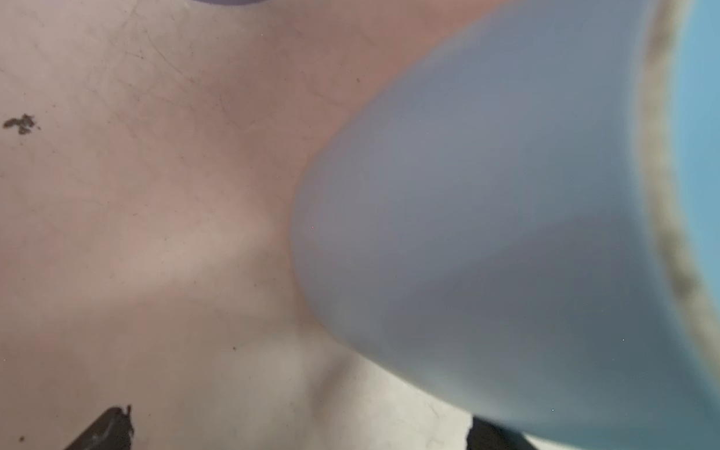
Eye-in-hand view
If I'm looking through this camera, how far away is the point at (267, 149)?
a) 60 mm b) 129 mm
Answer:
b
How far is the point at (485, 427) from where the picture was taken?
a) 196 mm b) 94 mm
Answer:
b
please estimate depth for the point at (118, 233)
a) 301 mm b) 182 mm c) 110 mm d) 66 mm
Answer:
c
Please tell me the depth of the point at (75, 98) as seen from the camera.
a) 217 mm b) 54 mm c) 108 mm
Answer:
c
Estimate the distance from the camera to the point at (191, 203).
a) 363 mm b) 118 mm c) 207 mm
Answer:
b
For this image, is the point at (249, 428) less than 230 mm away from the camera?
a) No b) Yes
Answer:
b
Could you check if the point at (356, 389) is closer to the camera than 290 mm?
a) No b) Yes
Answer:
b
